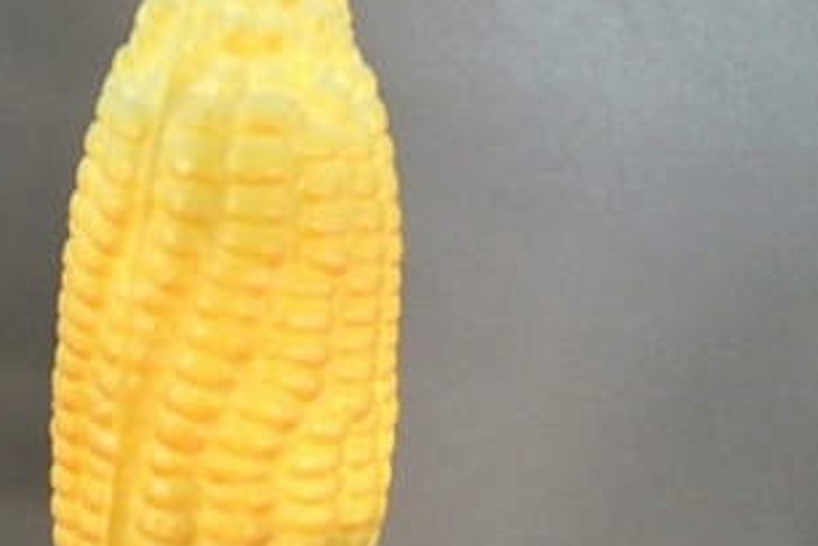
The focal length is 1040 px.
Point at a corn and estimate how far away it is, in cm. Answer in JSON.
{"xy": [233, 257], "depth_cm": 11.4}
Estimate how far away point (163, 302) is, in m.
0.117
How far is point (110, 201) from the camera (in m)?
0.120
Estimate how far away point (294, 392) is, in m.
0.118
